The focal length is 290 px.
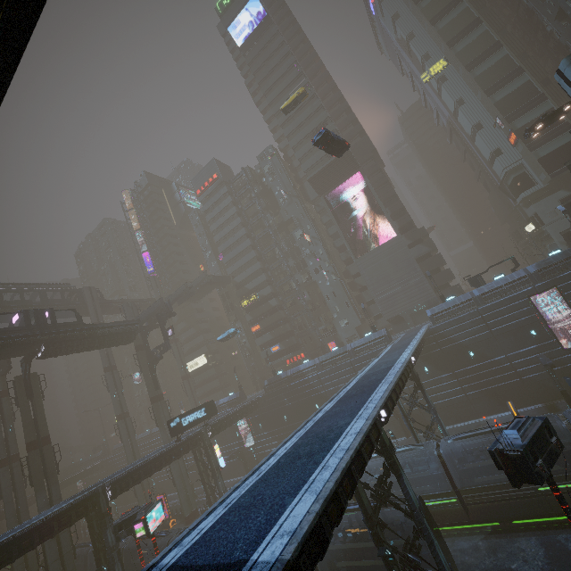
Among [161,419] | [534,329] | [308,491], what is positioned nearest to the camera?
[308,491]

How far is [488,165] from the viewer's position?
181 ft

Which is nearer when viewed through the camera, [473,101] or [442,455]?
[442,455]

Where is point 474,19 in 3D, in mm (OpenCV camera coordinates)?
(32758, -46233, 49562)

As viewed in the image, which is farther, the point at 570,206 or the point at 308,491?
the point at 570,206

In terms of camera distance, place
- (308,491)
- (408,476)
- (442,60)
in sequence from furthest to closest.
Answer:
(442,60) > (408,476) > (308,491)

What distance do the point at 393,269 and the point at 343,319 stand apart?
44.8ft

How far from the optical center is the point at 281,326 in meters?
60.1

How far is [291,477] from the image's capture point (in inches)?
363

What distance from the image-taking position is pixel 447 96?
54.8 meters

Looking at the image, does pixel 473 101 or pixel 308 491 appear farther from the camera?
pixel 473 101

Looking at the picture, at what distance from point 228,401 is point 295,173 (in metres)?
51.2

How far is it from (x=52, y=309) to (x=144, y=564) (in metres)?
29.5

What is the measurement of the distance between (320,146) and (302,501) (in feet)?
88.4

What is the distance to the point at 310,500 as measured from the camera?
289 inches

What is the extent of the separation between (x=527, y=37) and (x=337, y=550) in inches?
3445

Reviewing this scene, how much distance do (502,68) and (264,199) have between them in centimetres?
4824

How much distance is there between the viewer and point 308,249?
60000 mm

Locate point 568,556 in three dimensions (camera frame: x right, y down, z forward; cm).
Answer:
(1650, 1577, 1662)

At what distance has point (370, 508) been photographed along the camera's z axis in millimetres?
15281

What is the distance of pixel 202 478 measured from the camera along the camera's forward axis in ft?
129

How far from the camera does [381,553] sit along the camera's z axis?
13.5 m

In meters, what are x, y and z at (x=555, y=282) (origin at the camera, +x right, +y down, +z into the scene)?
(29.61, -0.34, 31.33)
